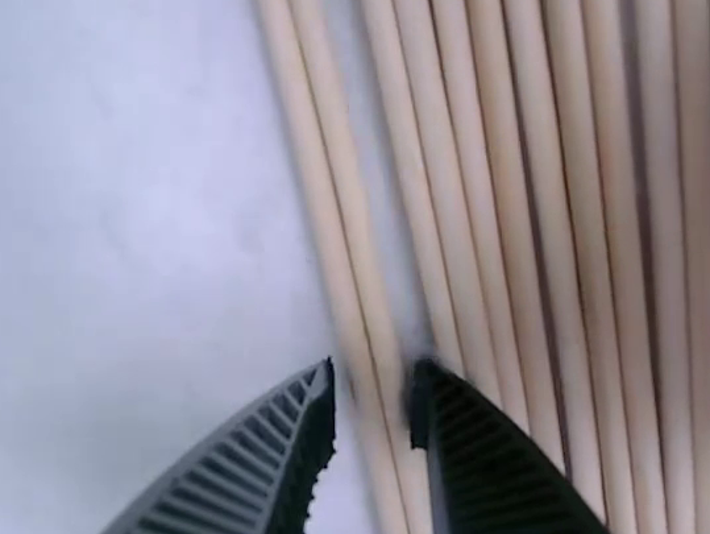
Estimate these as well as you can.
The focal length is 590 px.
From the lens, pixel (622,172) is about 4.4 inches away.
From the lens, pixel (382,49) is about 4.4 inches away.
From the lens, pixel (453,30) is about 4.4 inches away.
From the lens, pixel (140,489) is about 5.5 inches away.
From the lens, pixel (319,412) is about 4.4 inches away.
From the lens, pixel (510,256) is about 4.7 inches away.
